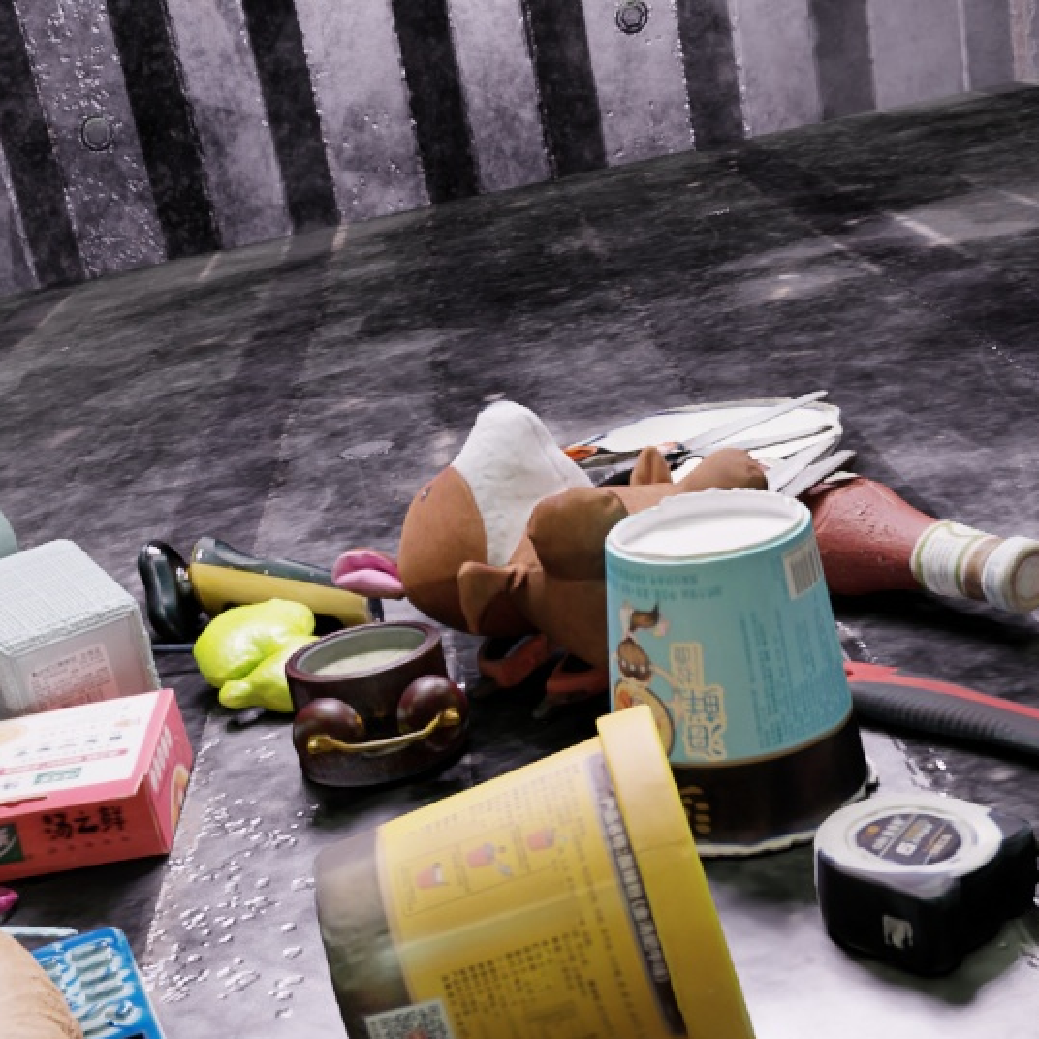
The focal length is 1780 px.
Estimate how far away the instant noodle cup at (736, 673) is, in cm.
70.7
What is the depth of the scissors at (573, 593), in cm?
87.1
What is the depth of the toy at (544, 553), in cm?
82.8
